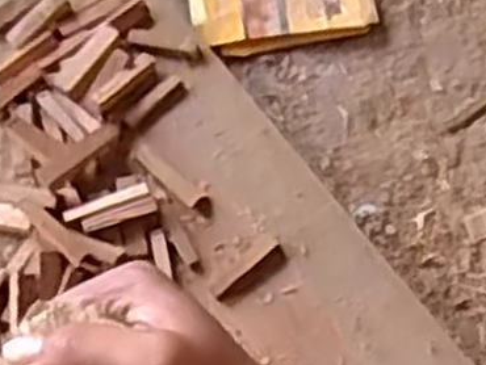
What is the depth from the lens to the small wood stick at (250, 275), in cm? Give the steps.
Opposite edges: (214, 293), (284, 250)
Physical span across the line of sight ≈ 5.0 cm
Span in the image = √((284 − 214)² + (293 − 250)²) = 82 px
Focal length ≈ 1020 px
Distance from the camera = focal length × physical span / span in the image = 1020 × 5.0 / 82 = 62.2 cm
